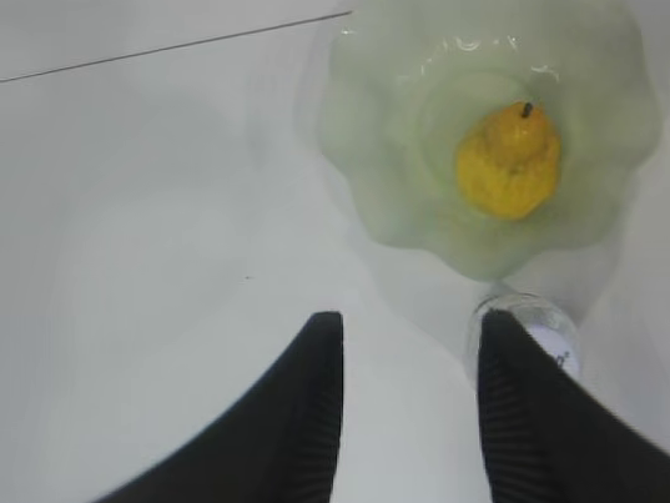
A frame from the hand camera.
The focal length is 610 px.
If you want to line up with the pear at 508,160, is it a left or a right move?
right
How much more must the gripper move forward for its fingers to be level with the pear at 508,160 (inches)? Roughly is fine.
approximately 10 in
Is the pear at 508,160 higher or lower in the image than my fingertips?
higher
